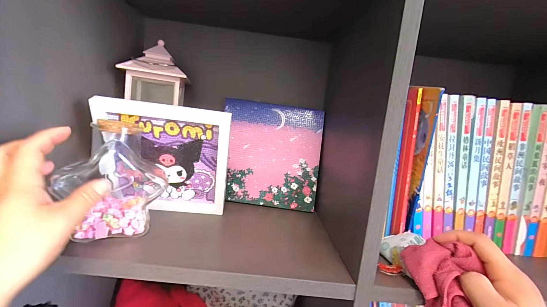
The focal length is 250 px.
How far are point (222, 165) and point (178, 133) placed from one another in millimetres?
75

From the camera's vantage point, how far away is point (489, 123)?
1.219 feet

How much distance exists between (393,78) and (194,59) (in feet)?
1.29

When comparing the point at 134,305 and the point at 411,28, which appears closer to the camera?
the point at 411,28

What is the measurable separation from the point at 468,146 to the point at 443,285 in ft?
0.73

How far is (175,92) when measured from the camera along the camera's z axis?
16.42 inches

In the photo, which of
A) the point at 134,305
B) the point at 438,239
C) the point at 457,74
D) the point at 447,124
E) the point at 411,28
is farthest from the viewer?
the point at 457,74

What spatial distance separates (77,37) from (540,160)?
67.1 centimetres

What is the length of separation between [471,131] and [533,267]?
0.757 feet

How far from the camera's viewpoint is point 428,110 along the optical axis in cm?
32.9

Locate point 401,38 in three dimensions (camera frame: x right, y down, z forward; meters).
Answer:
(0.120, -0.109, 0.236)

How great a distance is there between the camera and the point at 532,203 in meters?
0.38

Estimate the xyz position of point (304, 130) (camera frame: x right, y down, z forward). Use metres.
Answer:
(0.061, -0.045, 0.492)

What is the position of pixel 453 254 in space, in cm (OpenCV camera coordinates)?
(19.4, 10.9, 27.1)

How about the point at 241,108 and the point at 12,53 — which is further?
the point at 241,108

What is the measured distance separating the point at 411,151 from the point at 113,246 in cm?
40.2

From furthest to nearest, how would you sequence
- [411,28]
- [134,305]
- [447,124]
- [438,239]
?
[134,305] → [447,124] → [438,239] → [411,28]

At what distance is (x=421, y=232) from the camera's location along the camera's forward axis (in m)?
0.38

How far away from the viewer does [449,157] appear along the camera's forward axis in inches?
14.69

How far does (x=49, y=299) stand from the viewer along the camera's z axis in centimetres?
33.4

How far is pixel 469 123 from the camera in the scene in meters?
0.37

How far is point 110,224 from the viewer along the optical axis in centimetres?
29.2

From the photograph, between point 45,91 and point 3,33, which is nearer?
point 3,33
